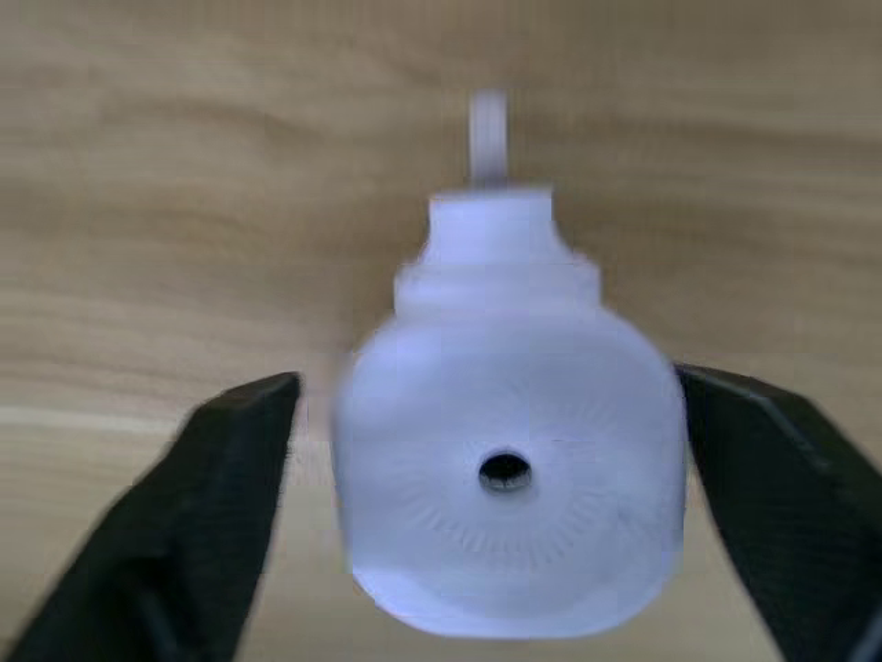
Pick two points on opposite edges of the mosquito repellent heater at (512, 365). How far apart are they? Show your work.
Physical size ≈ 4.9 cm
Edges: (353, 365), (670, 365)
Size in the image = 670 − 353 = 317 px
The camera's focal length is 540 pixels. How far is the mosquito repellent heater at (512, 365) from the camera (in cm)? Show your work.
Depth = focal length × physical size / size in the image = 540 × 4.9 / 317 = 8.3 cm
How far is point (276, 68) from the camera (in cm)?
11.2
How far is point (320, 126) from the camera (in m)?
0.11
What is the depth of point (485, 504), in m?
0.08
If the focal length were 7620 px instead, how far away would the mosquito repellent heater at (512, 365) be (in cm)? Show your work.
Depth = focal length × physical size / size in the image = 7620 × 4.9 / 317 = 117.8 cm
